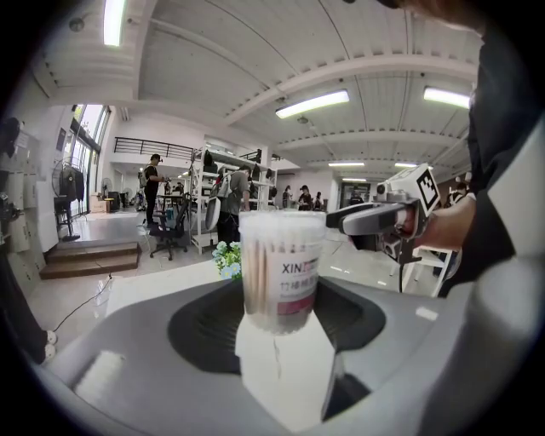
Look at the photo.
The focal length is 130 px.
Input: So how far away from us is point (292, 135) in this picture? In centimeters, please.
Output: 323.5 cm
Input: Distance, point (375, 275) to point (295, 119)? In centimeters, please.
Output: 347.6 cm
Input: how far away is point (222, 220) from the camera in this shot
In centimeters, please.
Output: 169.0 cm
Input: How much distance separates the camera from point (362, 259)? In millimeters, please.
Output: 2416 mm
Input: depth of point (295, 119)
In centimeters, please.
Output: 243.2 cm
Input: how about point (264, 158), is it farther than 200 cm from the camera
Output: yes
